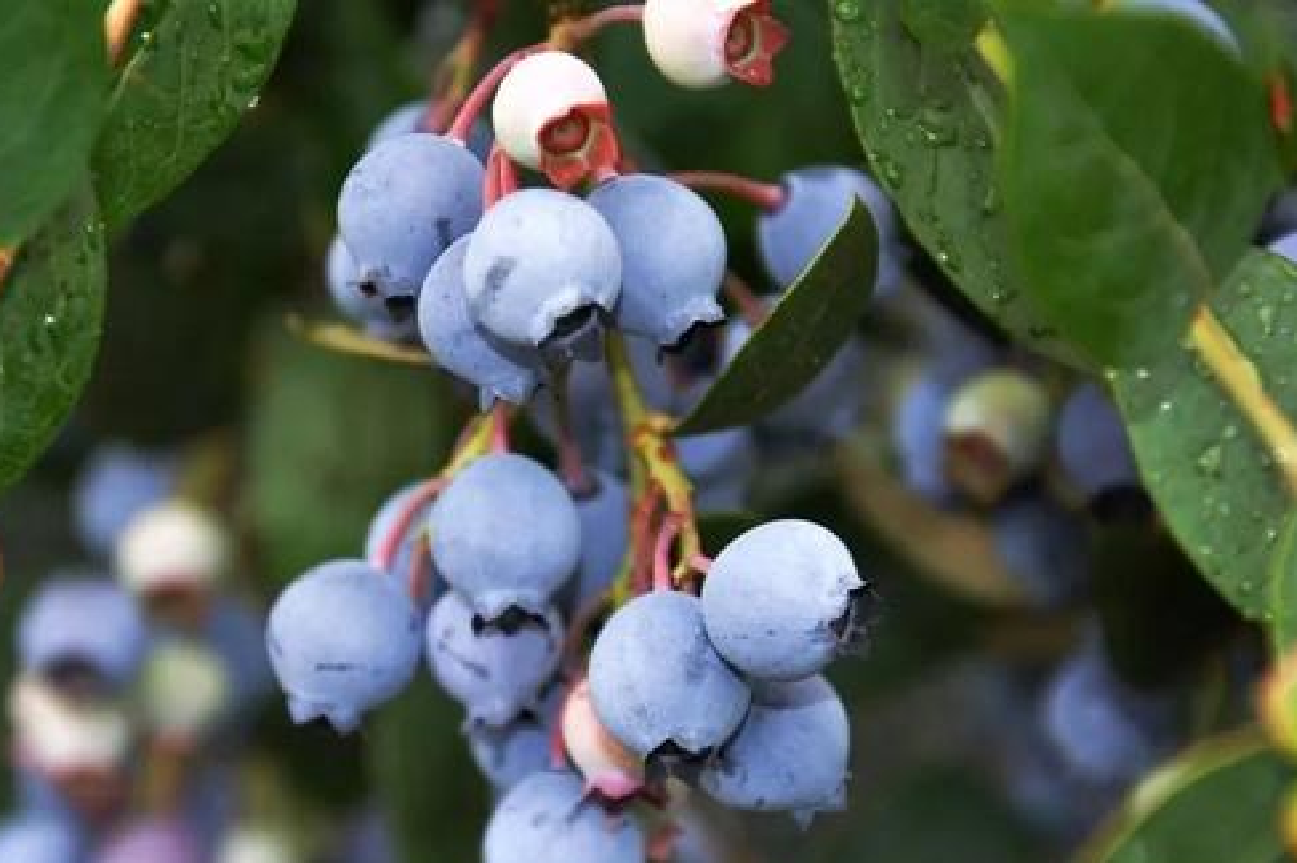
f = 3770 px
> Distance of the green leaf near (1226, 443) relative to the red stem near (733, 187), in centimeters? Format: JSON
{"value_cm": 5.8}
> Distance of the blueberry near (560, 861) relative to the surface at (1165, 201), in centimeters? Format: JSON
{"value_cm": 8.2}
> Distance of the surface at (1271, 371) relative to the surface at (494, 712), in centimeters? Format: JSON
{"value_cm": 7.8}
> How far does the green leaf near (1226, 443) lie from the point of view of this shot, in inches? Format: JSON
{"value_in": 13.1}
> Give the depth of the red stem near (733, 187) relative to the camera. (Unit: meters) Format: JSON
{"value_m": 0.365}
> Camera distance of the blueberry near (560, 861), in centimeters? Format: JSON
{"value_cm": 34.6}
